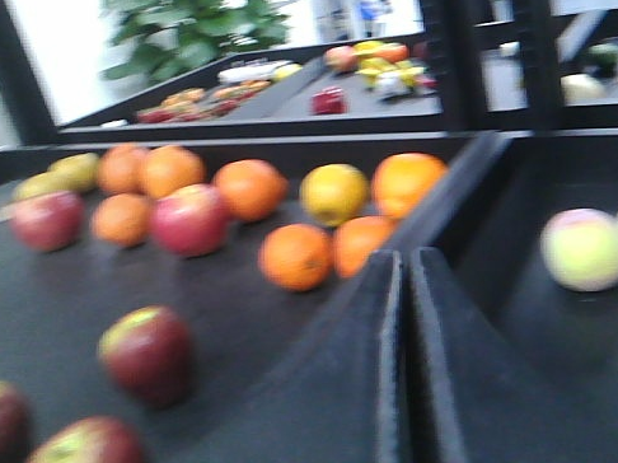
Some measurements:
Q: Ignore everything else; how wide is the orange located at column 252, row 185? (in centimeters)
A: around 9.1 cm
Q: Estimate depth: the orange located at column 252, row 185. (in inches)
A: around 35.2 in
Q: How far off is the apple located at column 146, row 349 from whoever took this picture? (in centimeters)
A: around 54.2 cm
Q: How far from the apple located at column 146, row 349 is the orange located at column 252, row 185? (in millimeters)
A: around 372 mm
